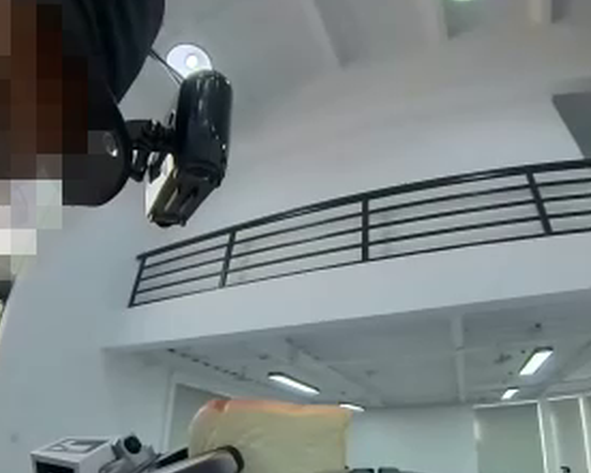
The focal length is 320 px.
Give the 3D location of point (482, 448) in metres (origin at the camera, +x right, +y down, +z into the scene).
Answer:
(3.723, 4.244, 4.893)

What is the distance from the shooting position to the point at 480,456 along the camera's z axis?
4823mm

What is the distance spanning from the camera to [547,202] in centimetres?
226.5

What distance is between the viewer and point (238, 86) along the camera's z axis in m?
5.020

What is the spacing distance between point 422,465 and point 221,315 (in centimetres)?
552.5

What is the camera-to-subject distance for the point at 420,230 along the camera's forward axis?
8.781 feet

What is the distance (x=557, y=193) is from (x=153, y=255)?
460.6cm

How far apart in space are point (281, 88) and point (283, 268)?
122.11 inches

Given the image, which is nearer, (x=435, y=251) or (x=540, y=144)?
(x=435, y=251)

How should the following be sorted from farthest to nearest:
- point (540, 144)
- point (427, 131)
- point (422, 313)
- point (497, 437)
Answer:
point (497, 437), point (427, 131), point (540, 144), point (422, 313)

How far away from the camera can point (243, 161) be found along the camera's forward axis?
468.9 centimetres

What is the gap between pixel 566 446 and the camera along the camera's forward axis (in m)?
4.186

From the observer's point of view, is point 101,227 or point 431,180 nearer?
point 431,180

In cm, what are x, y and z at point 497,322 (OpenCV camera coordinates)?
(191.8, 76.1, 261.3)

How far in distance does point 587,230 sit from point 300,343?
10.197ft

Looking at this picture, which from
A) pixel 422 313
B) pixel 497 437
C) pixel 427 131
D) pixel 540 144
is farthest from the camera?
pixel 497 437

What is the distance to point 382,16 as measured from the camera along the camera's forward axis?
13.294ft

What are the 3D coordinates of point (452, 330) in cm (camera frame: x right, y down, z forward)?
(144.7, 84.2, 266.2)

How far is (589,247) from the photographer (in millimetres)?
1716

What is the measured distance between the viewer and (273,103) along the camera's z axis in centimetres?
499.0

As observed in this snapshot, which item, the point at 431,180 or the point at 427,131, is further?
the point at 427,131

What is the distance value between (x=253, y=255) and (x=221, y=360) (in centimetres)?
231.3

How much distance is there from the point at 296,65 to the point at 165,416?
5.213 meters
